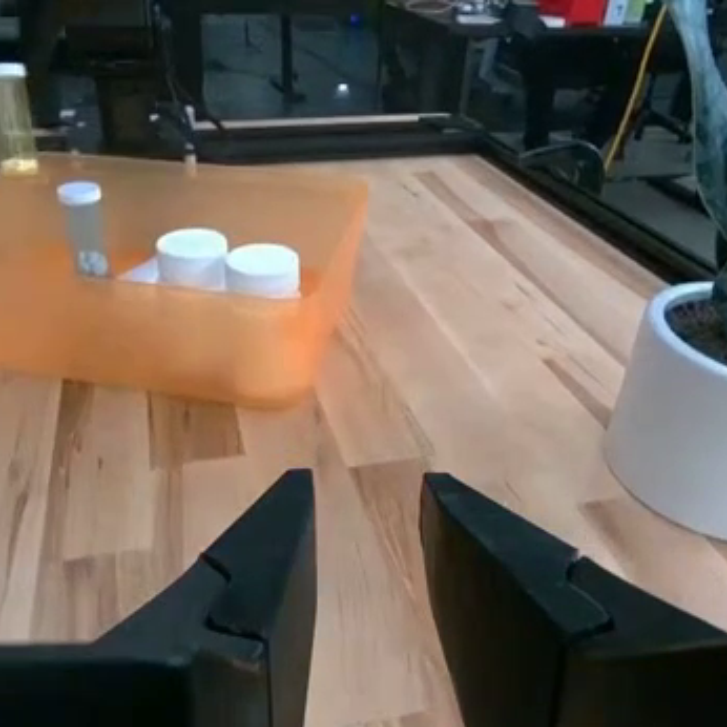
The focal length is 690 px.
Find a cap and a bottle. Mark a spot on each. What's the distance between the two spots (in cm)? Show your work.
Cap: pixel (78, 192), depth ≈ 43.6 cm
Bottle: pixel (3, 74), depth ≈ 43.4 cm
Offset across the image ≈ 9.0 cm
Depth offset = 43.6 - 43.4 = 0.2 cm
Distance = √(offset across the image² + depth offset²) = √(9.0² + 0.2²) = 9.0 cm
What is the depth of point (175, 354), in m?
0.333
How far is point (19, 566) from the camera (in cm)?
25.9
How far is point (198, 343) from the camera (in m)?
0.326
